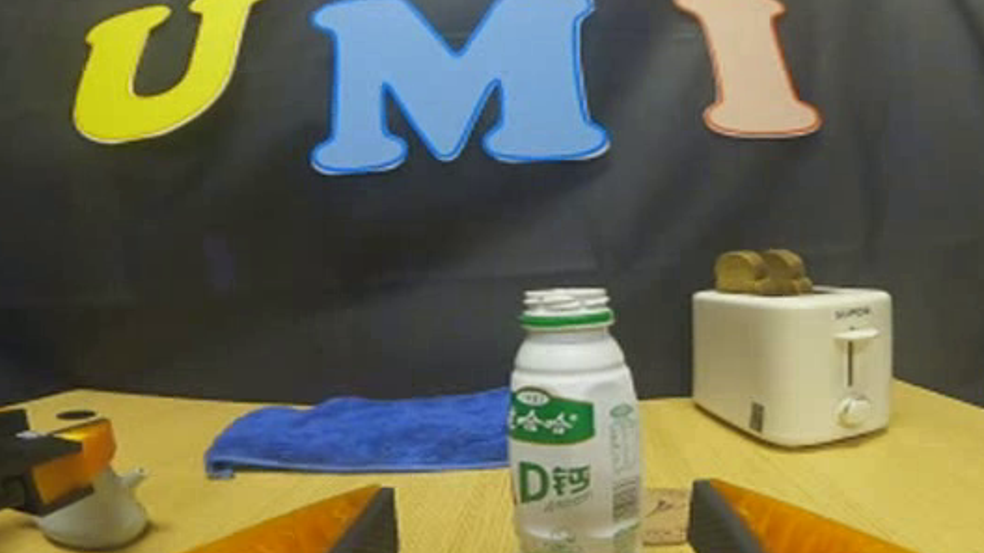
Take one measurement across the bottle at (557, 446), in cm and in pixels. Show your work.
Real size ≈ 5.9 cm
Opposite edges: (507, 450), (641, 442)
Size in pixels = sqrt((641 - 507)^2 + (450 - 442)^2) = 134 px
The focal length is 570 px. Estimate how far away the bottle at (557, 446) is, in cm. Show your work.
Depth = focal length * real size / size in pixels = 570 * 5.9 / 134 = 25.1 cm
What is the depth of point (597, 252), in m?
0.645
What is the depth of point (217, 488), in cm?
40.0
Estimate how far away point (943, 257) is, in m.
0.604
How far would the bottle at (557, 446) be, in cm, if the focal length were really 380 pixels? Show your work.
Depth = focal length * real size / size in pixels = 380 * 5.9 / 134 = 16.7 cm
